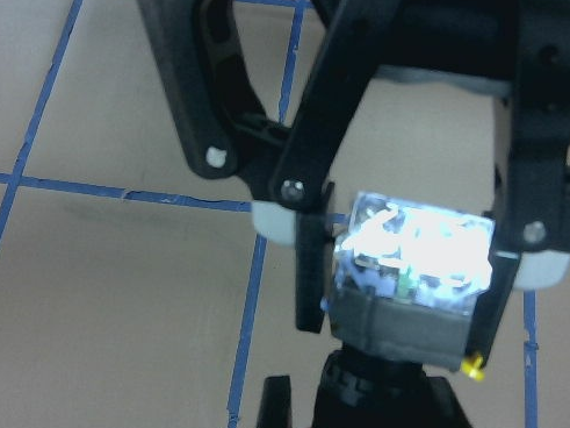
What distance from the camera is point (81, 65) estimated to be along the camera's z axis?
22.04 inches

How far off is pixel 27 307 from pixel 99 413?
0.112 meters

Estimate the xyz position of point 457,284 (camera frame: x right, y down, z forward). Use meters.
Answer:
(0.040, 0.016, 0.124)

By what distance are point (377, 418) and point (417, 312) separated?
0.090 ft

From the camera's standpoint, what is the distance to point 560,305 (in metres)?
0.452

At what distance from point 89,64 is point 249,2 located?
17.7cm

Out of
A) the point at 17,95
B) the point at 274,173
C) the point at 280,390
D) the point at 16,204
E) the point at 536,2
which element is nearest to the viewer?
the point at 536,2

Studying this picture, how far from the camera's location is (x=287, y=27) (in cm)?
56.6

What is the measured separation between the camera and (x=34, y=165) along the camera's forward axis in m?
0.522

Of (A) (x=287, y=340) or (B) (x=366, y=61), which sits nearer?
(B) (x=366, y=61)

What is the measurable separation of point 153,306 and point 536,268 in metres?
0.390

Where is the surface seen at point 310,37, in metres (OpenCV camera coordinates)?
(0.027, -0.183, 0.560)

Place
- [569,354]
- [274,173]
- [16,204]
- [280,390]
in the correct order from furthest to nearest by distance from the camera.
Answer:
[16,204] → [569,354] → [280,390] → [274,173]

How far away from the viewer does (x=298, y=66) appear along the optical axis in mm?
548

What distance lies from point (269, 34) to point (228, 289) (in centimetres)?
27.1

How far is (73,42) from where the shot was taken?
0.570m

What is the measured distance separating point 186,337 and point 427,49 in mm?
395

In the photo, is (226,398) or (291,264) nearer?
(226,398)

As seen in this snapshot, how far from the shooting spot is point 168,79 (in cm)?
11.9

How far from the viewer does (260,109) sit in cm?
13.0

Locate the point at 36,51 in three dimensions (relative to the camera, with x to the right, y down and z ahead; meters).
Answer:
(-0.255, -0.167, 0.568)

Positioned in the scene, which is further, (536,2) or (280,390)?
(280,390)

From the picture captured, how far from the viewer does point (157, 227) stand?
0.494 m
